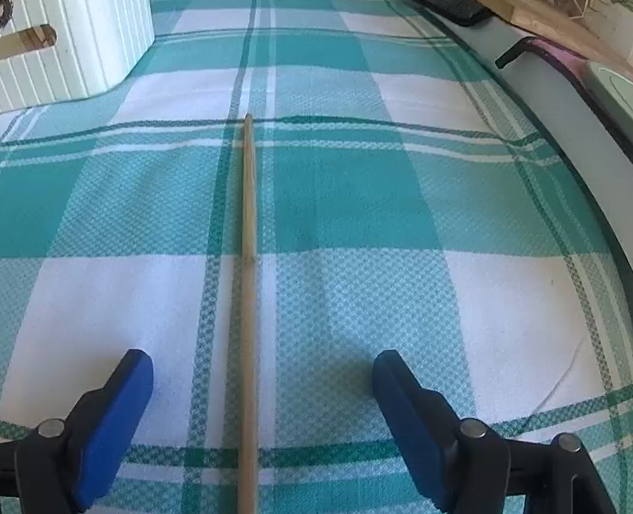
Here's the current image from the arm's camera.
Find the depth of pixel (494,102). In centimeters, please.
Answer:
23.8 centimeters
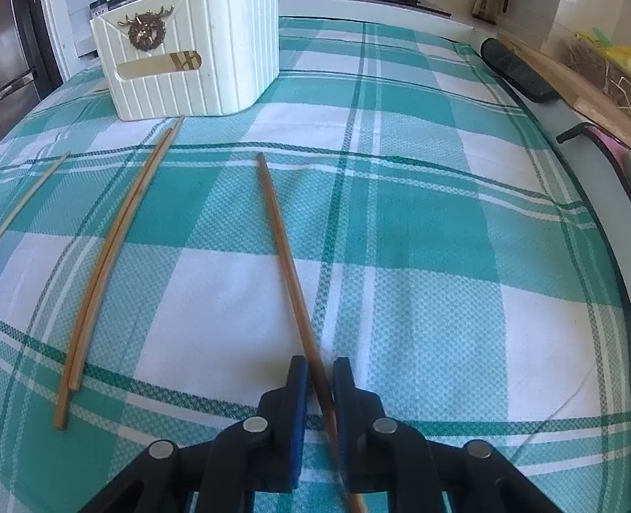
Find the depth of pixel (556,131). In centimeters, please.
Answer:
22.7 centimeters
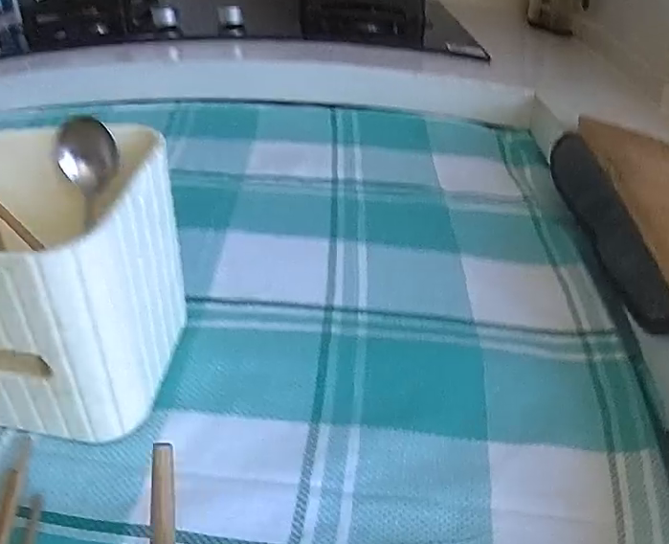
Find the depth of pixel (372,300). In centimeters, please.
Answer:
38.8 centimeters
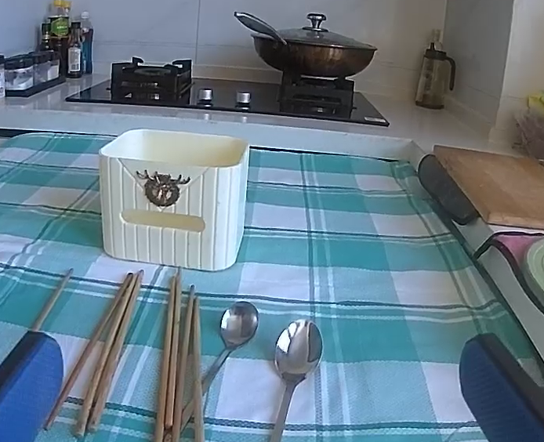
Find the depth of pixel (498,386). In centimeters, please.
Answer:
9.4 centimeters
